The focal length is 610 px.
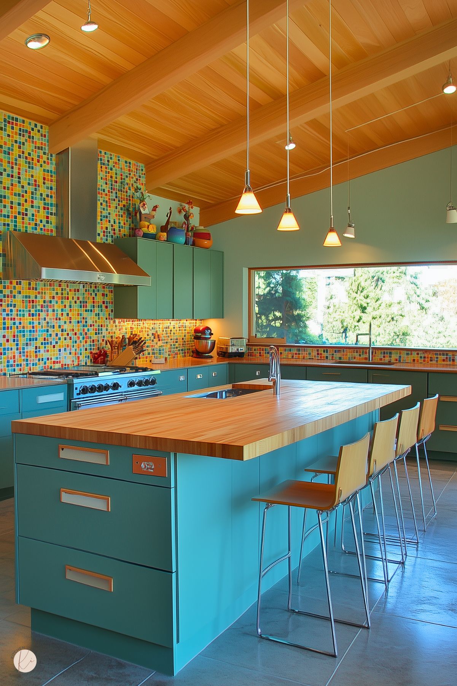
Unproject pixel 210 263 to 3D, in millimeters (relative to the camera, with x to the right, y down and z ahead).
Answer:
(-226, -988, 7520)

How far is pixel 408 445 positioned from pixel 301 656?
1.59 m

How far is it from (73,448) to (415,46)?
4148mm

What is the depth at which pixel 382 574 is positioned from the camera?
334 cm

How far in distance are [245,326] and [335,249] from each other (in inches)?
59.6

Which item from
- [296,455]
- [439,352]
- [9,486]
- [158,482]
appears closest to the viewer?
[158,482]

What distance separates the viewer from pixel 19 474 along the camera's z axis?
270cm

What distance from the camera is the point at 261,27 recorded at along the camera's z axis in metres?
4.10

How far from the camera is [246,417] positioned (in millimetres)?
2941

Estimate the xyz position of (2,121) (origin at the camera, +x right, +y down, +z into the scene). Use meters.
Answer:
(-1.91, -1.87, 5.14)

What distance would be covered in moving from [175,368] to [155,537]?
3.94 meters

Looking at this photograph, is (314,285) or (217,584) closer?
(217,584)

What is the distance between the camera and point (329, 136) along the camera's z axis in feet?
20.9

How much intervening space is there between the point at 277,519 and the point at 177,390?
3.20 meters

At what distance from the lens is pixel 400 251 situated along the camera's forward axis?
6.77 m

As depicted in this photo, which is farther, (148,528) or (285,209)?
(285,209)

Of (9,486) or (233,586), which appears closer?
(233,586)

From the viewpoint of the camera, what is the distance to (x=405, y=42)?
4832 millimetres

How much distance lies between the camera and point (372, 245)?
6898 millimetres

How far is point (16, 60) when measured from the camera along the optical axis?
171 inches

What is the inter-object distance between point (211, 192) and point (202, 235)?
525mm

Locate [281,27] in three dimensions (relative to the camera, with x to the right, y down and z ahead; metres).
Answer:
(0.38, -2.31, 4.46)

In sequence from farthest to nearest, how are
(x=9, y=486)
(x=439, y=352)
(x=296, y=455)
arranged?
(x=439, y=352)
(x=9, y=486)
(x=296, y=455)
